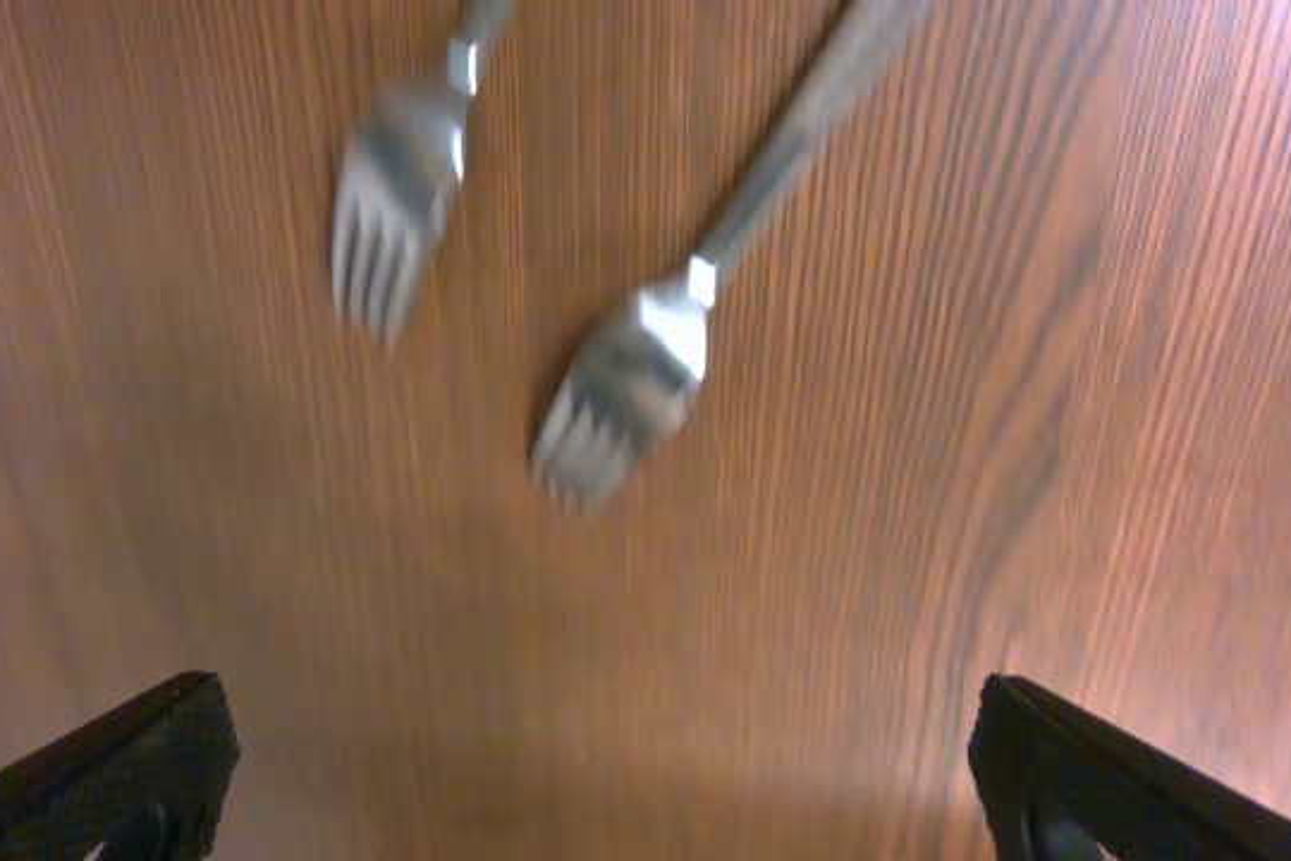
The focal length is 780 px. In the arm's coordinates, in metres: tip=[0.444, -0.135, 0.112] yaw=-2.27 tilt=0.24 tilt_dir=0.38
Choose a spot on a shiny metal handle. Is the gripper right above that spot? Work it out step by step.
Shiny metal handle: pixel (835, 84)
Where the gripper would land: (689, 422)
Offset right in the picture ≈ 0.030 m
Offset up in the picture ≈ 0.083 m
Picture right, in the arm's axes = (cos(yaw), sin(yaw)) = (cos(-2.27), sin(-2.27)) = (-0.644, -0.765)
Picture up, in the arm's axes = (-sin(yaw), cos(yaw)) = (0.765, -0.644)
Move = offset right × picture right + offset up × picture up = 0.030 × (-0.644, -0.765) + 0.083 × (0.765, -0.644) = (0.044, -0.076) m
New position = tip + move = (0.444, -0.135) + (0.044, -0.076) = (0.488, -0.211) m
Distance to move = √(0.044² + (-0.076)²) = 0.088 m
Lined up (within 0.02 m)? 0.088 ≥ 0.02, so no
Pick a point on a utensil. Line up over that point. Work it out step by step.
Utensil: pixel (400, 171)
Where the gripper would land: (689, 422)
Offset right in the picture ≈ -0.075 m
Offset up in the picture ≈ 0.064 m
Picture right, in the arm's axes = (cos(yaw), sin(yaw)) = (cos(-2.27), sin(-2.27)) = (-0.644, -0.765)
Picture up, in the arm's axes = (-sin(yaw), cos(yaw)) = (0.765, -0.644)
Move = offset right × picture right + offset up × picture up = -0.075 × (-0.644, -0.765) + 0.064 × (0.765, -0.644) = (0.097, 0.016) m
New position = tip + move = (0.444, -0.135) + (0.097, 0.016) = (0.541, -0.119) m
Distance to move = √(0.097² + 0.016²) = 0.098 m
Lined up before the move (within 0.02 m)? 0.098 ≥ 0.02, so no
